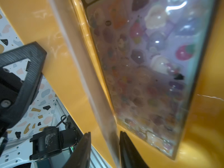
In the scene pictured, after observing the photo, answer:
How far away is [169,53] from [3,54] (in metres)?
0.136

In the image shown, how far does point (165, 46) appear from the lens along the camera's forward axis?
6.3cm

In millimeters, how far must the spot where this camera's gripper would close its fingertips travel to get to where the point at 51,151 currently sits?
312

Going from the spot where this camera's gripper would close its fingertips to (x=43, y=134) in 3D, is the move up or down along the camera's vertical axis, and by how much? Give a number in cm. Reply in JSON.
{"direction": "down", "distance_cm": 10.9}

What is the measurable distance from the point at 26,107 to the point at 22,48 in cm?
5.8

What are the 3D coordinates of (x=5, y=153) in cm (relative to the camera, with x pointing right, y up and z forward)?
(-31.5, -19.0, 25.4)

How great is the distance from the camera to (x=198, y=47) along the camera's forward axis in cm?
5.5

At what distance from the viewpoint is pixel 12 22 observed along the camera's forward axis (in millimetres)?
79

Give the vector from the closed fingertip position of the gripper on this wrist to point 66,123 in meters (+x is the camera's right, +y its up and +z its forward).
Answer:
(-0.220, -0.130, 0.352)

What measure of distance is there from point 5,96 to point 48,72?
45 mm

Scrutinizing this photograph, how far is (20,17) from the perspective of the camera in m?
0.082

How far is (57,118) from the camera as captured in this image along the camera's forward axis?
576mm

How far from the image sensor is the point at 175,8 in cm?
5.2

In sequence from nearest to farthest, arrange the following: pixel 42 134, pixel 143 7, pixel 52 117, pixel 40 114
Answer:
pixel 143 7
pixel 42 134
pixel 40 114
pixel 52 117

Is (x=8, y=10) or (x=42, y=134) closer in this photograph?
(x=8, y=10)

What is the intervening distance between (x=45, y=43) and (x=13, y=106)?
6.9cm

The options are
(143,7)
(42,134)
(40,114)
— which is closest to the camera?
(143,7)

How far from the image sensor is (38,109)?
562 mm

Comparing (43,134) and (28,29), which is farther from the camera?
(43,134)

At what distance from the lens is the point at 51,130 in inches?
12.64

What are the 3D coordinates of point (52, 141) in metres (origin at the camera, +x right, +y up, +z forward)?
(-0.204, -0.181, 0.306)

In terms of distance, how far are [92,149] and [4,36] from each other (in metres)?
0.578

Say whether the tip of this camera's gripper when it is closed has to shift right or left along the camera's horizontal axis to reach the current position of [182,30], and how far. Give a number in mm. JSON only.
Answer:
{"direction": "right", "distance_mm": 45}

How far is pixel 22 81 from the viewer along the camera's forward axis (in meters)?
0.110

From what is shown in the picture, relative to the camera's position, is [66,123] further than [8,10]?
Yes

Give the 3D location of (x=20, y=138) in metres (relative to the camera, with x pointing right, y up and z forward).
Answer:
(-0.566, -0.311, 0.538)

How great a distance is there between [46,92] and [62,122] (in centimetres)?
23.7
